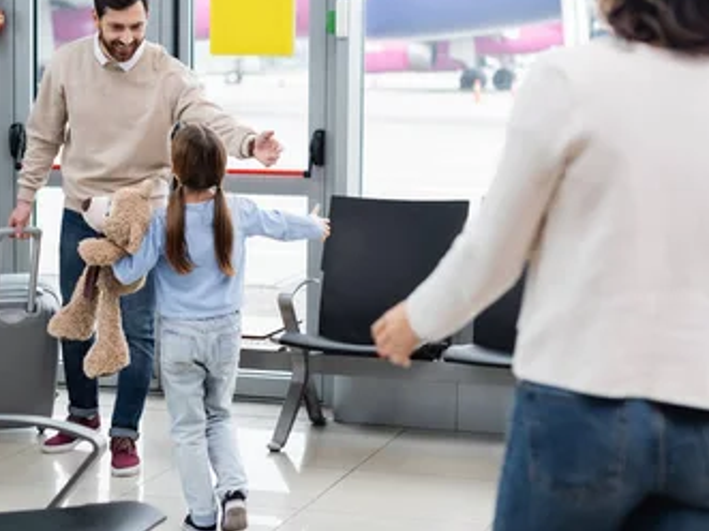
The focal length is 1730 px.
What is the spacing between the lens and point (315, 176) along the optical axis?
6.29m

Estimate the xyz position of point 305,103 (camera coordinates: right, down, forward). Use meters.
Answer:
(-0.18, -0.59, 6.32)

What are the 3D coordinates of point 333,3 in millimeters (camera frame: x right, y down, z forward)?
(-77, -941, 6188)

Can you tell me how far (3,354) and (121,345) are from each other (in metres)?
1.17

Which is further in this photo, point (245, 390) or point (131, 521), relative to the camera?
point (245, 390)

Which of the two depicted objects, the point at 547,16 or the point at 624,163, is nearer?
the point at 624,163

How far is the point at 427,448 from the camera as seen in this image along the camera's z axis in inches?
228

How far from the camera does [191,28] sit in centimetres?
640

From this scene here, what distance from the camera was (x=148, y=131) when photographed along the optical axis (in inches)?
207

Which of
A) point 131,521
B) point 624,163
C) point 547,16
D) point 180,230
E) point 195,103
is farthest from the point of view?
point 547,16

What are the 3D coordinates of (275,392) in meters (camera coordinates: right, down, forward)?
(-0.30, 0.48, 6.47)

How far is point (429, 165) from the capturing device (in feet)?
20.9

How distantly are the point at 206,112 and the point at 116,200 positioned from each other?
2.89ft

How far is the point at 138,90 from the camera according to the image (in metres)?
5.30

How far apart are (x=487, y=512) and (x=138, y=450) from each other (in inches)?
50.8

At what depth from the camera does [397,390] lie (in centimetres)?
616

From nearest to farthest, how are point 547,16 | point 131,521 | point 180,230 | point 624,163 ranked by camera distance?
point 624,163 → point 131,521 → point 180,230 → point 547,16

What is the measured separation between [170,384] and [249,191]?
1988 millimetres

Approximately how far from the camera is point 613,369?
76.7 inches

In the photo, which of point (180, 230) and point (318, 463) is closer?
point (180, 230)

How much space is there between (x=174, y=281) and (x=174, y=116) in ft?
3.23

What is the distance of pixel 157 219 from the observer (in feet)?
14.6

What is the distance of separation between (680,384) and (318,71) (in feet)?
14.4
